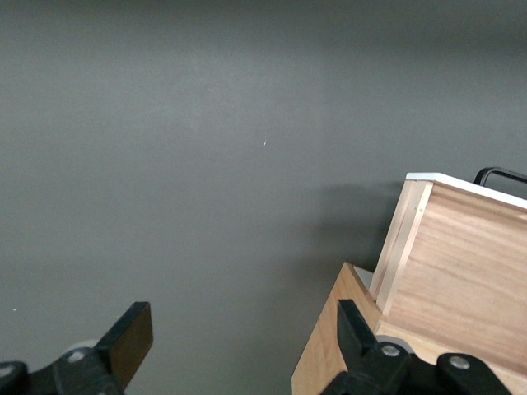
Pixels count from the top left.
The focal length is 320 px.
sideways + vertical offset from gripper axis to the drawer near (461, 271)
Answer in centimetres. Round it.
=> right: 29 cm, then down: 6 cm
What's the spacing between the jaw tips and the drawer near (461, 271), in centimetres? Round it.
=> 40 cm
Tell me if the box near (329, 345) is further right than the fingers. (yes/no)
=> yes
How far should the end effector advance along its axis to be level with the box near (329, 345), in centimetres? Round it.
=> 32 cm
